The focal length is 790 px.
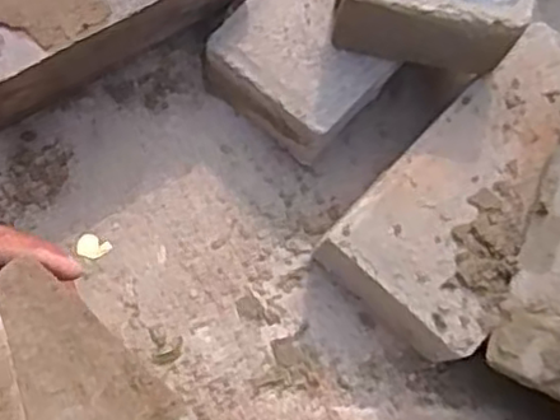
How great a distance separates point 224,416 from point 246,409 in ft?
0.050

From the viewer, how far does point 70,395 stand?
0.324 metres

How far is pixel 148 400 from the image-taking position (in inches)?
13.00

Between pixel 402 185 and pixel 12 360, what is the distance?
28.7 cm

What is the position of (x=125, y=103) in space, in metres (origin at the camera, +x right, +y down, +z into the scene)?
(-0.114, -0.078, 0.575)

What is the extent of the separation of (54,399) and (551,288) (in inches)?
11.70

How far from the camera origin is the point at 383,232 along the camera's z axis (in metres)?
0.518

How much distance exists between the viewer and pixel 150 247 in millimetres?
557

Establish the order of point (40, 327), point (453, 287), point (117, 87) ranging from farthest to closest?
point (117, 87), point (453, 287), point (40, 327)

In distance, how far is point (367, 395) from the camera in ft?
1.816

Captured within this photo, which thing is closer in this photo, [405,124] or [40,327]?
[40,327]

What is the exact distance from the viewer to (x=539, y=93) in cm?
55.2

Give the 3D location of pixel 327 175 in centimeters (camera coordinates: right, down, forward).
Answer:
(3.1, -2.6, 59.3)

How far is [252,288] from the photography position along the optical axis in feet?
1.845

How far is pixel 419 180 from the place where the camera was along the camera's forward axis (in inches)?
20.80

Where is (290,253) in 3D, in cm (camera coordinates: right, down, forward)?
(0.4, 3.0, 57.2)

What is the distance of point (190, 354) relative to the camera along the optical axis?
1.786ft

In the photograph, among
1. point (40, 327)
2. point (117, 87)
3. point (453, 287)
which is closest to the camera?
point (40, 327)

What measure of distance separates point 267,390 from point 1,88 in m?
0.263

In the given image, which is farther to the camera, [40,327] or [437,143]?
[437,143]

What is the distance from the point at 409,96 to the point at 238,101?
0.128 metres

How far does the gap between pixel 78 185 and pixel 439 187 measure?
0.240 m
